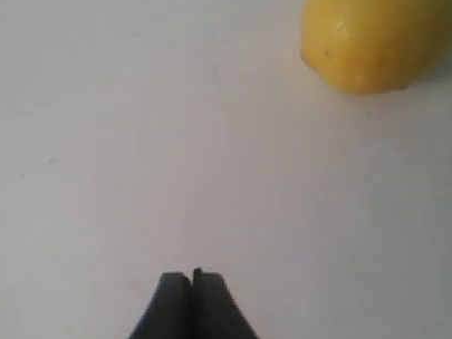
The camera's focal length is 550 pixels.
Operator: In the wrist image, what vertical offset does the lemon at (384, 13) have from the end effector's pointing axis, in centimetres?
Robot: Up: 5.3cm.
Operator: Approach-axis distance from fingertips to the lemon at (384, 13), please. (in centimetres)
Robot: 11.0cm.
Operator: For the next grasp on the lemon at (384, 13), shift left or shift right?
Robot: Right.
